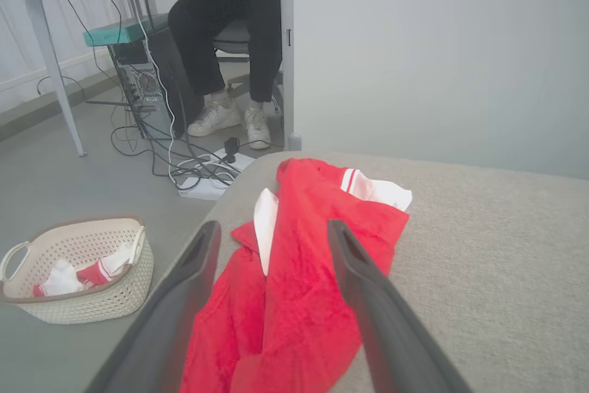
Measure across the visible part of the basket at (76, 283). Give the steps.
Actual span ≈ 25.8 cm
Opposite edges: (70, 222), (81, 323)
Span in pixels = √((81 - 70)² + (323 - 222)²) = 102 px
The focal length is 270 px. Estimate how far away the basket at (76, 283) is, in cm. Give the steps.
Depth = focal length · actual span / span in pixels = 270 · 25.8 / 102 = 68.3 cm
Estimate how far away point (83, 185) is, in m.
1.129
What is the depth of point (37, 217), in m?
0.967
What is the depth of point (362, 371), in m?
0.194
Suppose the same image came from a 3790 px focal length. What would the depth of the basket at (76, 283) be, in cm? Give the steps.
Depth = focal length · actual span / span in pixels = 3790 · 25.8 / 102 = 958.6 cm
